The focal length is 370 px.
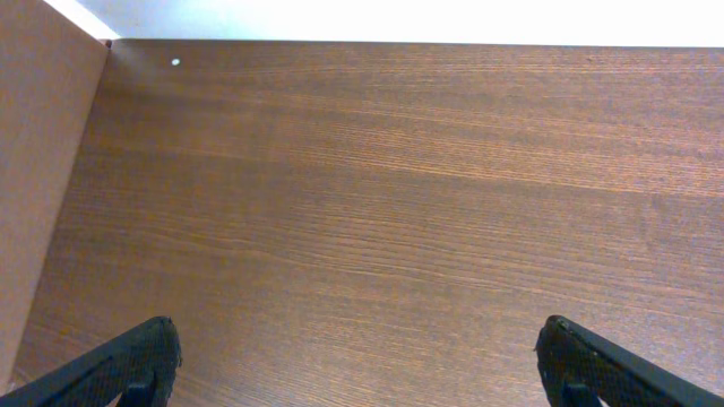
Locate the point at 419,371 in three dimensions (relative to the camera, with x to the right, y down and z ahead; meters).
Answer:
(0.050, 0.150, 0.329)

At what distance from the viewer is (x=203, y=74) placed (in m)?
0.441

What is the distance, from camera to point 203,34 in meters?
0.445

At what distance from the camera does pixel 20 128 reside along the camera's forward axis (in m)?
0.392

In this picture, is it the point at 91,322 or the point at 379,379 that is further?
the point at 91,322

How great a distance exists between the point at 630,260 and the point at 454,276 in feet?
0.502

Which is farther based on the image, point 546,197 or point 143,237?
point 143,237

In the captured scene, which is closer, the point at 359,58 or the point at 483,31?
the point at 483,31

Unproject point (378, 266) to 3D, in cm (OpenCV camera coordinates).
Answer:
(1.5, 5.9, 35.5)

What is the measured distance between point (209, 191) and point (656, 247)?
438 millimetres

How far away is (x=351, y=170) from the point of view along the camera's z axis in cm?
38.2

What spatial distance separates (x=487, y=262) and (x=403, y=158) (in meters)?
0.130

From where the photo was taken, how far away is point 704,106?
13.33 inches

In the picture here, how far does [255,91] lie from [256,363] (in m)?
0.294

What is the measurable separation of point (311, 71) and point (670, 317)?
1.364 ft

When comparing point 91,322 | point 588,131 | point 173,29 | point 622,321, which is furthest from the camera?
point 173,29

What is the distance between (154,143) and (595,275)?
0.484 meters

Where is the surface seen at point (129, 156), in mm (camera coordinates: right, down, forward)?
(-278, -57, 433)

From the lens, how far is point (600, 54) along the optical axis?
366 millimetres

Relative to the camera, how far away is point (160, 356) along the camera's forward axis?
0.087 metres

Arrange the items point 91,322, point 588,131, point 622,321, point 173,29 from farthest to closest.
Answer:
point 173,29 > point 91,322 > point 588,131 > point 622,321

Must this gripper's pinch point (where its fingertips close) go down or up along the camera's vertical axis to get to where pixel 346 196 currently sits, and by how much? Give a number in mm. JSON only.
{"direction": "up", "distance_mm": 42}

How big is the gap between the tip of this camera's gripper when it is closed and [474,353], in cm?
26.8

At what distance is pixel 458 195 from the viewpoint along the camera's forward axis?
1.174 ft

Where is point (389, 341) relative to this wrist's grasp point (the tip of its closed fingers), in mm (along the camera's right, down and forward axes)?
(26, 93, 243)

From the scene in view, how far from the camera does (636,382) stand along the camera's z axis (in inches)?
2.49

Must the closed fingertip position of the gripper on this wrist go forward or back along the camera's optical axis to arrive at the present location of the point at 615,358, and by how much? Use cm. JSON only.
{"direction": "back", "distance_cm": 2.6}
